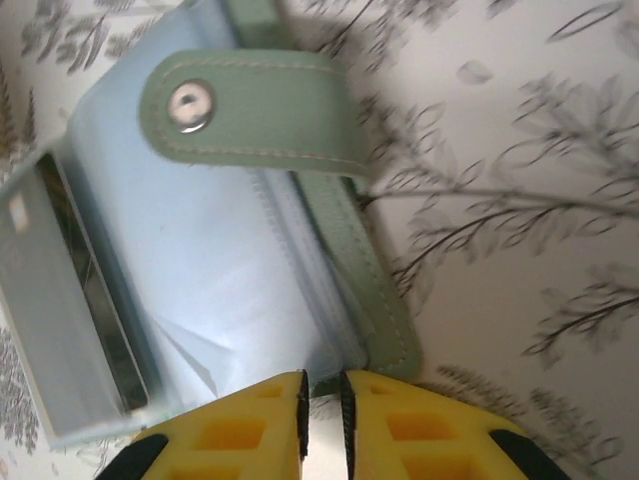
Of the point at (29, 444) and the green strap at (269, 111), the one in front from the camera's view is the green strap at (269, 111).
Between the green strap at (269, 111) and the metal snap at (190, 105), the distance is 16 mm.
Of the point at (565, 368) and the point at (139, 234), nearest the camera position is the point at (565, 368).
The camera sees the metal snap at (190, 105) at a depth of 77 mm.
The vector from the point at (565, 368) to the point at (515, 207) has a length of 32 mm.
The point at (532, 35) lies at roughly 68 mm from the camera.
